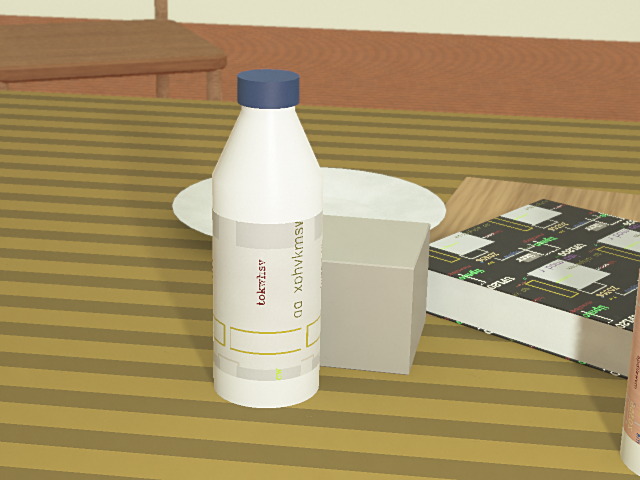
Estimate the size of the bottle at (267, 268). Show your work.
Physical size ≈ 16.8 cm
Opposite edges: (267, 69), (267, 407)
Apparent size = 407 - 69 = 338 px
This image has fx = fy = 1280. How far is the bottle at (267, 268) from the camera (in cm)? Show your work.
Distance = focal length × physical size / apparent size = 1280 × 16.8 / 338 = 63.6 cm
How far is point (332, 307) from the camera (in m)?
0.68
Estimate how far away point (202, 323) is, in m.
0.74
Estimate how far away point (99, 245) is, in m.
0.87
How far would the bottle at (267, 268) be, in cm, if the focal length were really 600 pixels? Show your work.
Distance = focal length × physical size / apparent size = 600 × 16.8 / 338 = 29.8 cm
